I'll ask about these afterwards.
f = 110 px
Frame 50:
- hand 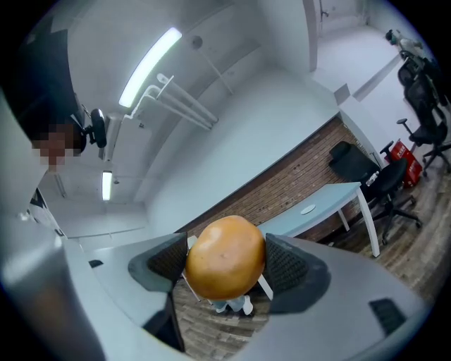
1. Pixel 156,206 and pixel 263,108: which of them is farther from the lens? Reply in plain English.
Pixel 156,206, by depth.
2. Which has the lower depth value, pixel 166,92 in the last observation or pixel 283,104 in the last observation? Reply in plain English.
Pixel 166,92 in the last observation, by the look of it.
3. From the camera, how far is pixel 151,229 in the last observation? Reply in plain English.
I'd estimate 10.4 feet.
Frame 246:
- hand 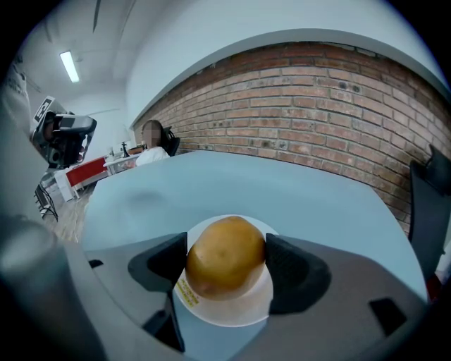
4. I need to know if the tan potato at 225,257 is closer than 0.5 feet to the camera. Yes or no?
Yes
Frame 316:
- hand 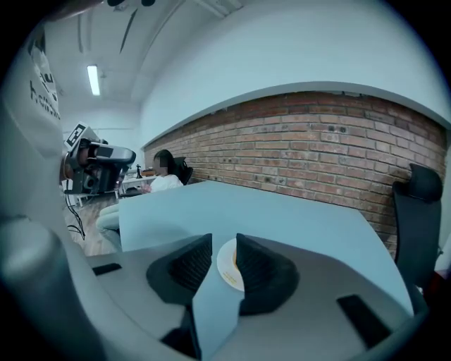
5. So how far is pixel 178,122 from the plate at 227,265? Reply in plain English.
It comes to 4.8 feet.
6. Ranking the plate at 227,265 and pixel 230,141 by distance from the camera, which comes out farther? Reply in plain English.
Pixel 230,141, I'd say.
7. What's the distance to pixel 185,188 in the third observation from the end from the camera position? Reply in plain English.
Looks like 7.5 feet.
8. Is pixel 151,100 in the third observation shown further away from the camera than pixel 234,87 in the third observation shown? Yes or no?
Yes
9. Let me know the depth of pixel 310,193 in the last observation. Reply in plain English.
Close to 1.8 feet.
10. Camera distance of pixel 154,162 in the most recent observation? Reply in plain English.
3.1 feet.
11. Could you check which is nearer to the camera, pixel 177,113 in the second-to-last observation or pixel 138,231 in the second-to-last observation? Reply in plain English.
Pixel 138,231 in the second-to-last observation sits closer.
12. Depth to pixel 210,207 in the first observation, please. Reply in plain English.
Somewhere near 6.4 feet.
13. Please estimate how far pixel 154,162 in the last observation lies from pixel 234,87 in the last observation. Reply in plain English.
Around 3.2 feet, point to point.
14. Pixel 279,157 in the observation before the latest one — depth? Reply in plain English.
Around 1.9 feet.
